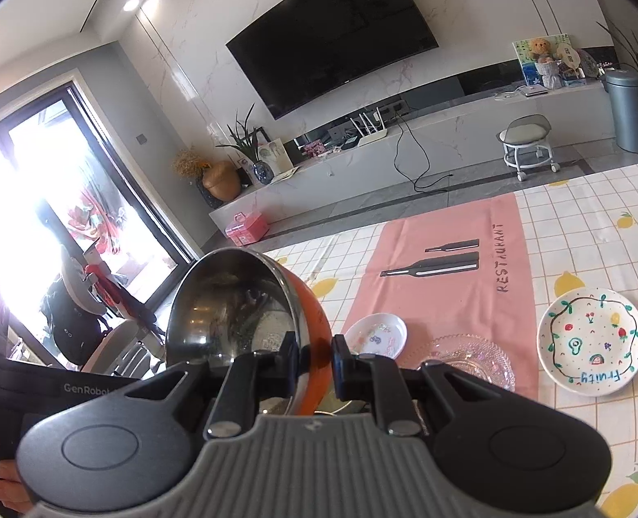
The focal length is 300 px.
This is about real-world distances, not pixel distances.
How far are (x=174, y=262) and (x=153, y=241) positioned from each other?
0.997ft

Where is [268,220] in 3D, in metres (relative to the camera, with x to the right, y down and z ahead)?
(-0.394, -0.301, 2.378)

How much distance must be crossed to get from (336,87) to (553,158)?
1.311m

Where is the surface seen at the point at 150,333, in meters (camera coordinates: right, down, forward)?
(-0.857, 0.370, 1.353)

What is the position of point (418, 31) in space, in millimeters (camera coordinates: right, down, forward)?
(544, -1253, 1268)

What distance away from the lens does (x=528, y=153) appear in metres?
1.120

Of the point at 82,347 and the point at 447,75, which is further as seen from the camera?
the point at 447,75

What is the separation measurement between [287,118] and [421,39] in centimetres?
110.5

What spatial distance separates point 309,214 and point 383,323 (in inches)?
69.77

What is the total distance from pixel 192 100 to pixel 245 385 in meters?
2.754

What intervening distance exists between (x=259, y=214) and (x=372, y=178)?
0.924 m

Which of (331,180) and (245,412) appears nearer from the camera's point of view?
(245,412)

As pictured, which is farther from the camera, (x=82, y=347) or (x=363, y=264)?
(x=82, y=347)

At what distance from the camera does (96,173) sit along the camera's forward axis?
2286 mm

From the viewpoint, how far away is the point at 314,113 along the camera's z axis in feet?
6.401

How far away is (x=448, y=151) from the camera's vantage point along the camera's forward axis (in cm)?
154.5

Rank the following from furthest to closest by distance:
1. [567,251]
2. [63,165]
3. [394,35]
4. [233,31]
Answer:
[63,165]
[233,31]
[394,35]
[567,251]

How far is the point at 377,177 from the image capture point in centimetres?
184.2

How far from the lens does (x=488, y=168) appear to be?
1412 mm

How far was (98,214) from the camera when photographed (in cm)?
240.3

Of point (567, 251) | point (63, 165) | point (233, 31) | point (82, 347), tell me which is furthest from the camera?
point (63, 165)

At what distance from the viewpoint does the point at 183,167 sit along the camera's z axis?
237.1 cm

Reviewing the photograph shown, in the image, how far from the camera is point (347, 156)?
1828mm
